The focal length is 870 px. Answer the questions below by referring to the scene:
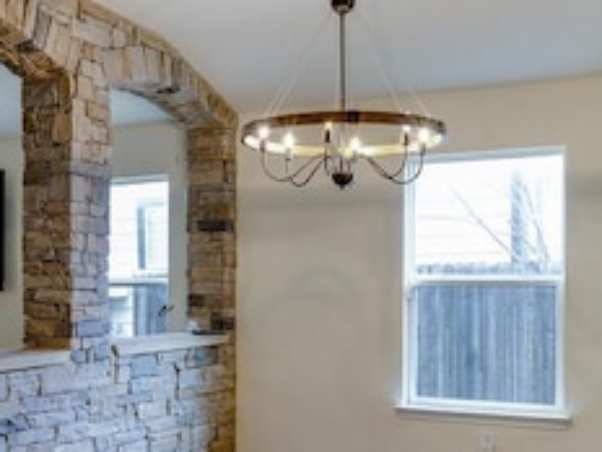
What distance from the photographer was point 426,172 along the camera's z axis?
5267 mm

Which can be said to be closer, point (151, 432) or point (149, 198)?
point (151, 432)

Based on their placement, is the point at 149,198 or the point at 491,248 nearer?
the point at 491,248

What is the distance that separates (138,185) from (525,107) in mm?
2678

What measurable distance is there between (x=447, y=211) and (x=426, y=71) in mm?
824

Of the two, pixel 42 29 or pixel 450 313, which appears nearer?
pixel 42 29

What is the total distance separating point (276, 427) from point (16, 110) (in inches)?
110

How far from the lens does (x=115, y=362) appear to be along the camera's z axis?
174 inches

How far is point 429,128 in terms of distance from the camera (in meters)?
3.30

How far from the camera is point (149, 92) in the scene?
4.97 meters

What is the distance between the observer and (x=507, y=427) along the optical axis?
492 cm

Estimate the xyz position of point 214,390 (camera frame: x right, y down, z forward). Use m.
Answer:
(-0.54, 1.03, 5.35)

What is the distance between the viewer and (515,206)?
16.6 feet

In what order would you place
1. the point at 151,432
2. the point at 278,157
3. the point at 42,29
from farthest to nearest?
1. the point at 278,157
2. the point at 151,432
3. the point at 42,29

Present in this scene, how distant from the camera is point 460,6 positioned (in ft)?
14.0

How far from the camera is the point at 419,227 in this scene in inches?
207

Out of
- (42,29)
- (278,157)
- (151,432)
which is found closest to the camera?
(42,29)

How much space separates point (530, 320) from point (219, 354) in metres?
1.87

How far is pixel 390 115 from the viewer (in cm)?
323

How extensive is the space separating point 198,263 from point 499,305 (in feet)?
6.12

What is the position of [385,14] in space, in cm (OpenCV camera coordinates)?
(40, -103, 440)

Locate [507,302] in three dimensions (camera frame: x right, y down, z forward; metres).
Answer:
(1.15, 0.44, 5.03)

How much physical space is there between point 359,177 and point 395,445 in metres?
1.61
